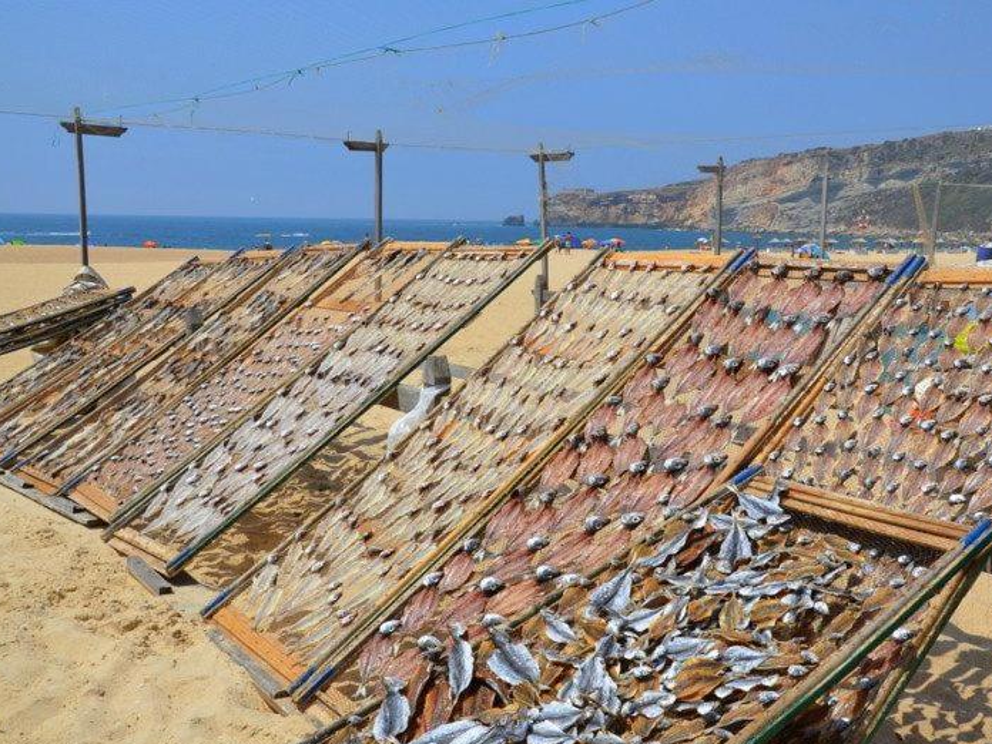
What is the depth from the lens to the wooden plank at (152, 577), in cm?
444.9
